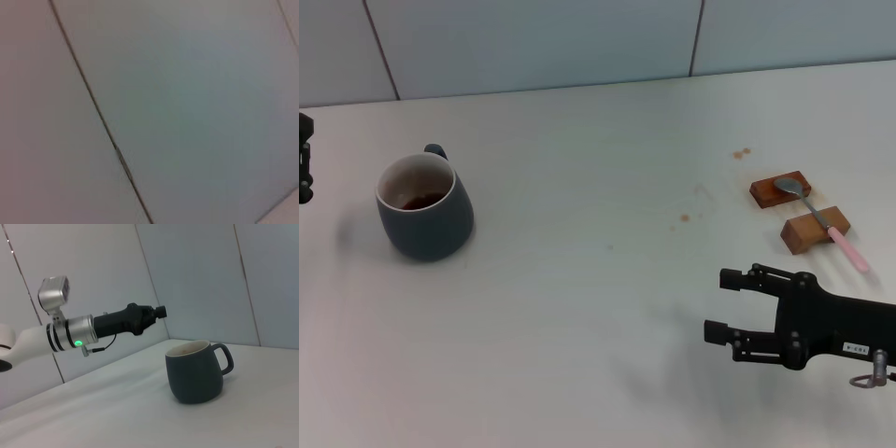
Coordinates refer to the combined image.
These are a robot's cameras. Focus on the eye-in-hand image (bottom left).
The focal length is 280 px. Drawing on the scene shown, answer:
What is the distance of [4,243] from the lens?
0.741 metres

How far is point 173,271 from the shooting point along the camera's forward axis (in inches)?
32.48

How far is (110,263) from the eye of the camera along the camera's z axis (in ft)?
2.870

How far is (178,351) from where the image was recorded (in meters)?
0.525

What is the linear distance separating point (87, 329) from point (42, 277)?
1.075 feet

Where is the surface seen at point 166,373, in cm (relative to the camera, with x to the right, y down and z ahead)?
(3.2, 8.5, 65.5)

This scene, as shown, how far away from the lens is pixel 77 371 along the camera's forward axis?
850 millimetres

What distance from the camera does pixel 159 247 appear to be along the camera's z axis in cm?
84.2

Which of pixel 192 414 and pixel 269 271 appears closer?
pixel 192 414

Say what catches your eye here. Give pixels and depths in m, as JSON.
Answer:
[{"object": "cup", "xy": [195, 371], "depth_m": 0.459}]

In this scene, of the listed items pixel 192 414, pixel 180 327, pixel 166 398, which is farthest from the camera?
pixel 180 327

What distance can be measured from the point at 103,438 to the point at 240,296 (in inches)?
16.55

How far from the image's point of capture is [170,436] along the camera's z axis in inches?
15.58

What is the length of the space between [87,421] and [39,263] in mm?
481

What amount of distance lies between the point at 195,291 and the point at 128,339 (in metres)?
0.282

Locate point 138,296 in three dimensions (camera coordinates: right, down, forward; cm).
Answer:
(-4.6, -13.2, 92.7)

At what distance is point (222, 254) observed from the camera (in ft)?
2.107

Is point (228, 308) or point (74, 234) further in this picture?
point (74, 234)
